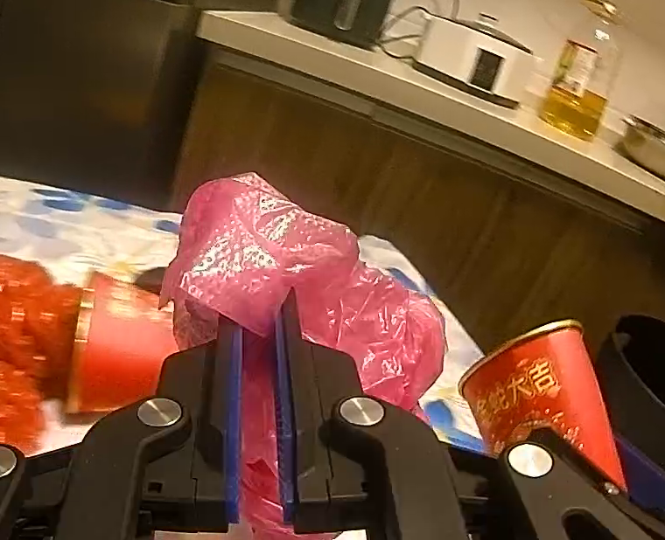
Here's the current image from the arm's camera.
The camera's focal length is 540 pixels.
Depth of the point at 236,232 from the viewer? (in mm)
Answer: 124
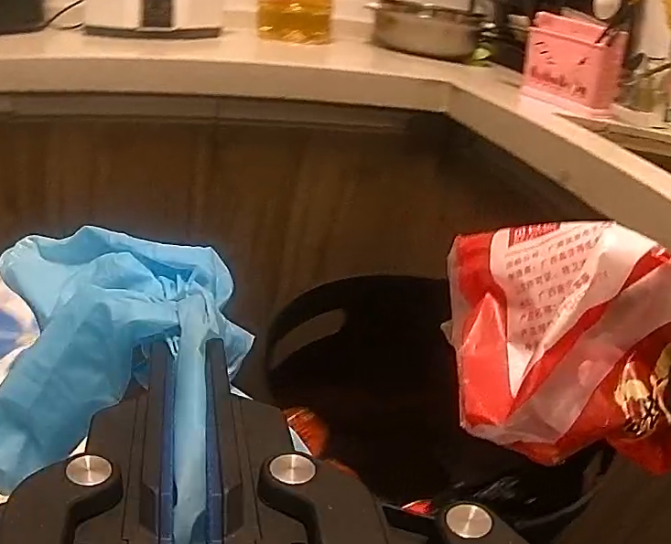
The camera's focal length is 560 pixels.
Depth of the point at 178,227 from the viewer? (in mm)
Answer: 823
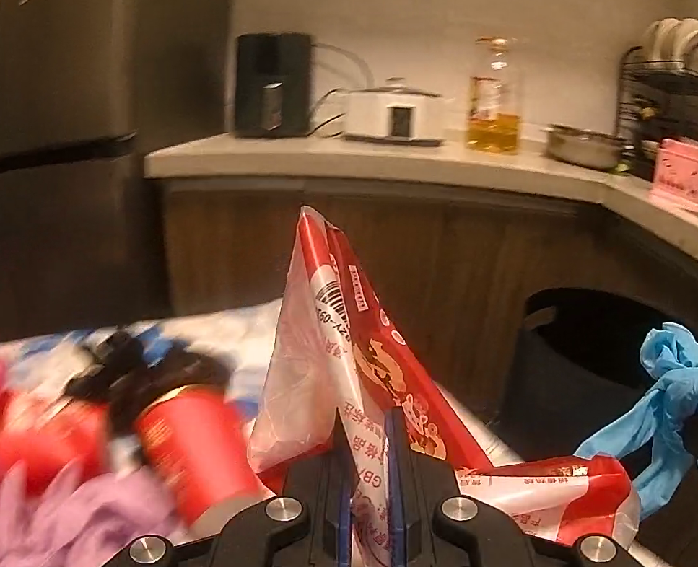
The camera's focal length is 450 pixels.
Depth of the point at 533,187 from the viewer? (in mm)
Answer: 849
